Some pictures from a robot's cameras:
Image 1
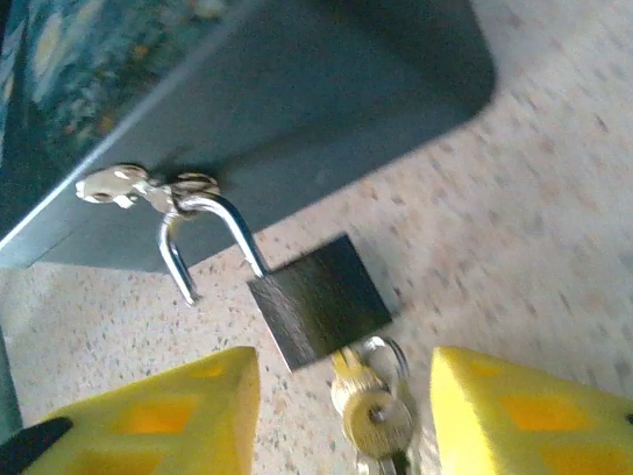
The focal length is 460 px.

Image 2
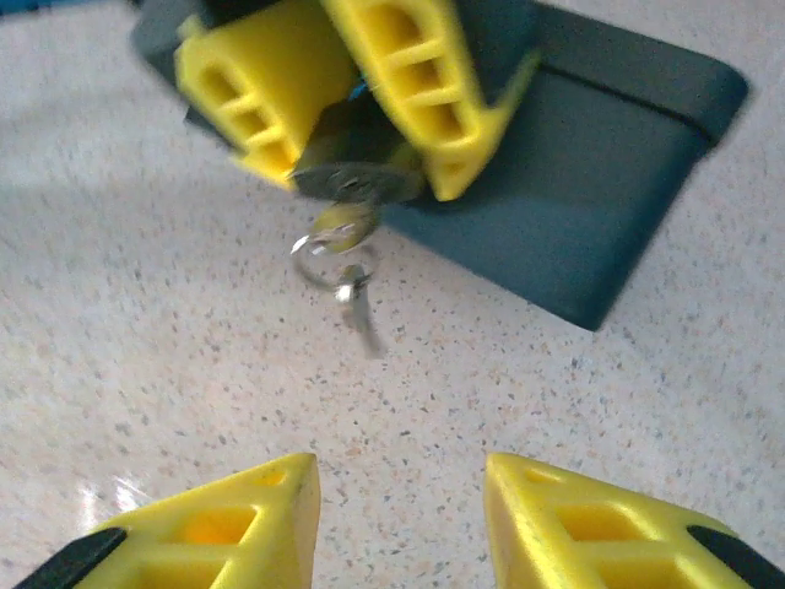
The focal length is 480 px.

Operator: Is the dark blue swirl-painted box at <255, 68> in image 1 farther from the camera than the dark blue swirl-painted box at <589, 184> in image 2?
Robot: No
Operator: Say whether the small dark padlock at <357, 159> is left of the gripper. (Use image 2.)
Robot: Yes
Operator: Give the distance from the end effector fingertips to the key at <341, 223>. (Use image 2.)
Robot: 6.1 cm
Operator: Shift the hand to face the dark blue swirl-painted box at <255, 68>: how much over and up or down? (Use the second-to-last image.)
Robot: 1.8 cm left, 5.6 cm up
